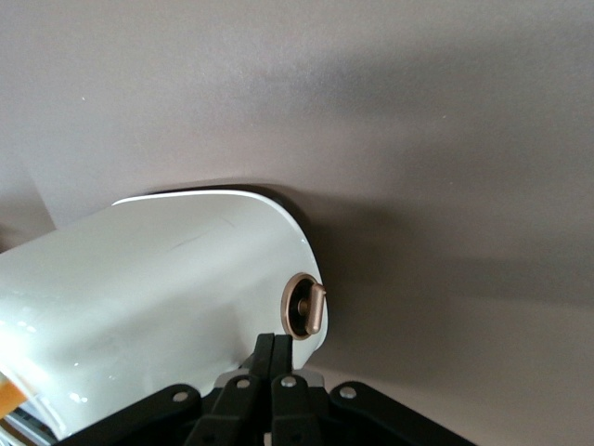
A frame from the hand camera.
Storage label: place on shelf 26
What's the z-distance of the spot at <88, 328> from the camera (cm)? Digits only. 13.8
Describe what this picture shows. A black gripper is in front of a glossy, rounded object with a copper-coloured knob, set against a plain greyish surface.
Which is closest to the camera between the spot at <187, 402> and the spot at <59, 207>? spot at <187, 402>
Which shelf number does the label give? The label gives shelf 26.
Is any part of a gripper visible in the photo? Yes, at the bottom edge.
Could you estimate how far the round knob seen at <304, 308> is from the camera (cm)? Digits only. 21.2
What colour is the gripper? The gripper is black.
